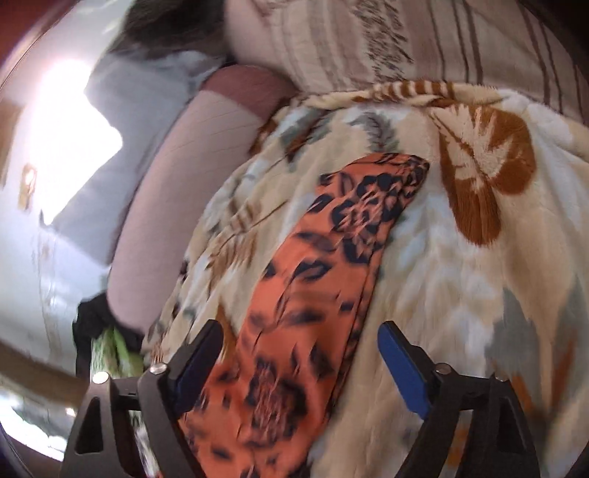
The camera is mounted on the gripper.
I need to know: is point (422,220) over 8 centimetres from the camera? yes
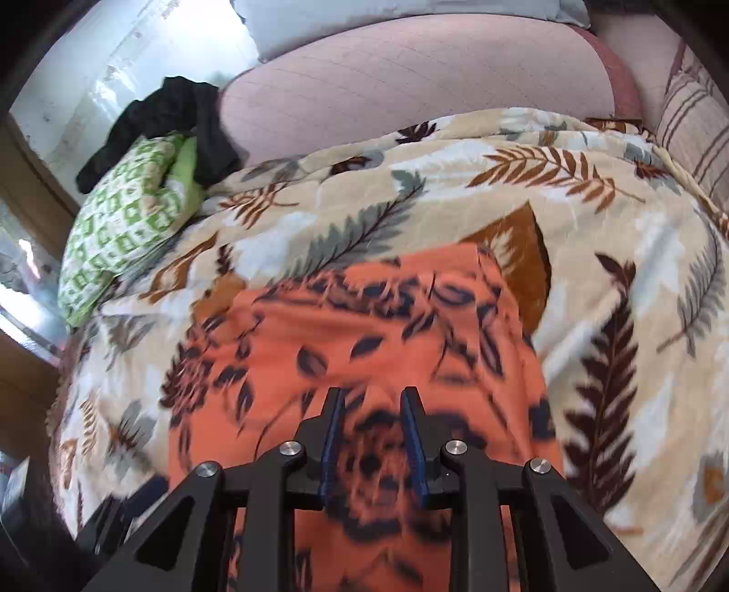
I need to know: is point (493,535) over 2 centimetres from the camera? yes
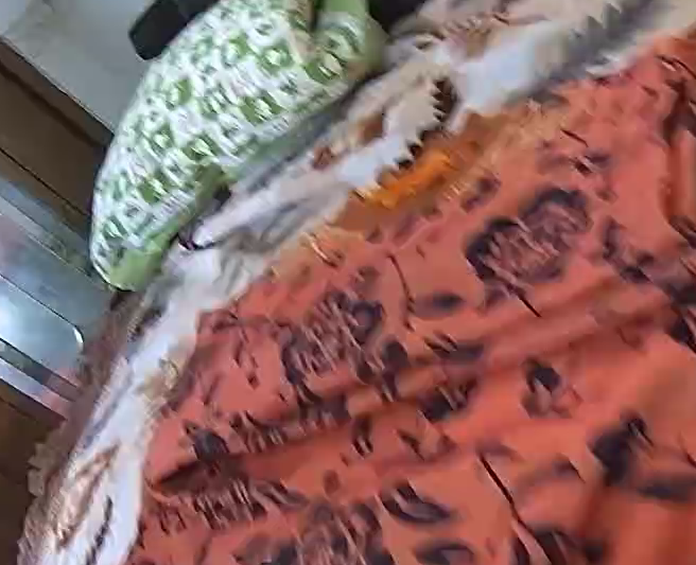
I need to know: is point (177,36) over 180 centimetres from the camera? no
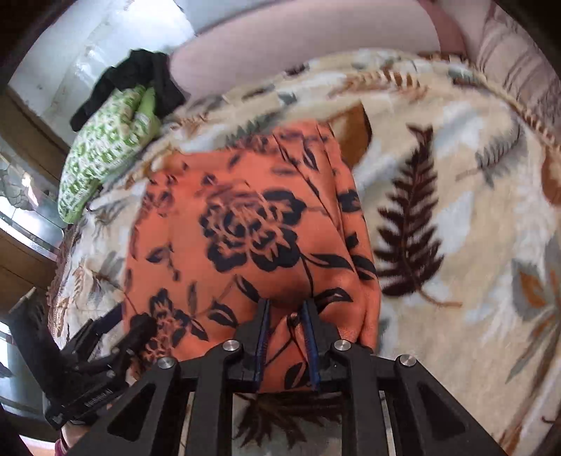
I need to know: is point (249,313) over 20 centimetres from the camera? no
